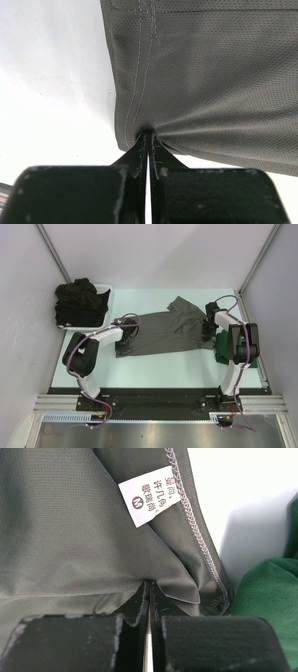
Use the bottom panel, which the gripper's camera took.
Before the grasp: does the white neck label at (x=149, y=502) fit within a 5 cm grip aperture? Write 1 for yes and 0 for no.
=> 1
